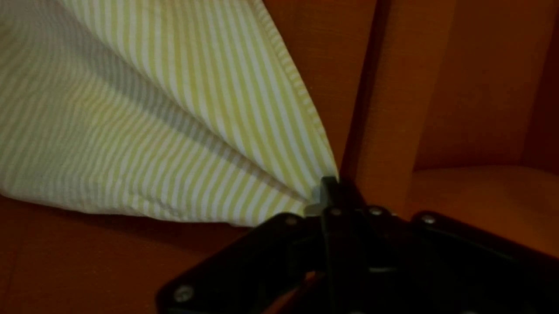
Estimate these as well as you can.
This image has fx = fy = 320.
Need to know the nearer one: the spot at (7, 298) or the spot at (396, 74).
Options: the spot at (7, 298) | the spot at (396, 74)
the spot at (7, 298)
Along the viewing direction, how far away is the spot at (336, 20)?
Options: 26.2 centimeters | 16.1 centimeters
26.2 centimeters
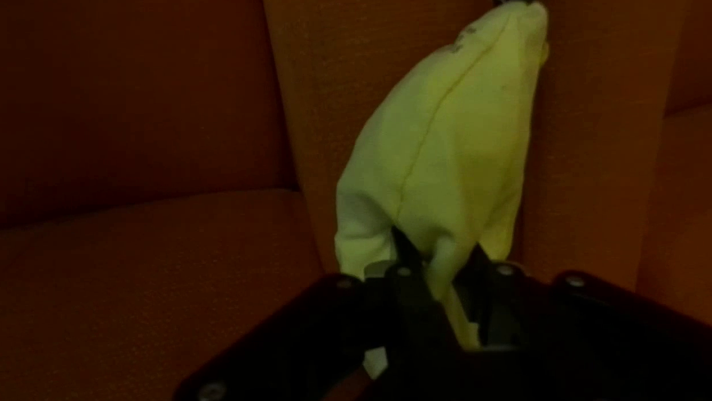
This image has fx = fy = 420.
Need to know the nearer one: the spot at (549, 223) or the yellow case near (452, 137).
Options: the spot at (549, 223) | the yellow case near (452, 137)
the yellow case near (452, 137)
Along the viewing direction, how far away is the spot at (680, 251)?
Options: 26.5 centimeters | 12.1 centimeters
26.5 centimeters
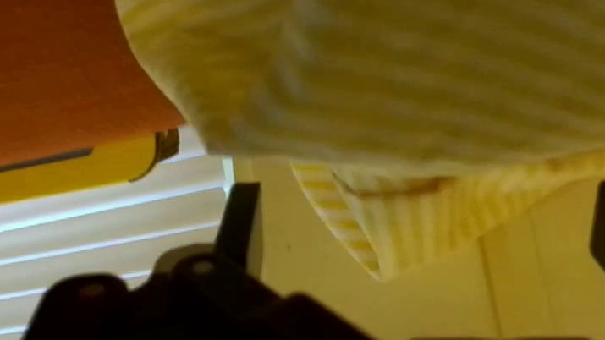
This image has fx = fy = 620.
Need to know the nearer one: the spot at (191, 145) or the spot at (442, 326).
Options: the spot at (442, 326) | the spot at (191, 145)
the spot at (442, 326)
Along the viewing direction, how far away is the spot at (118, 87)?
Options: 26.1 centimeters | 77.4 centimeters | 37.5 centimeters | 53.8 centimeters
26.1 centimeters
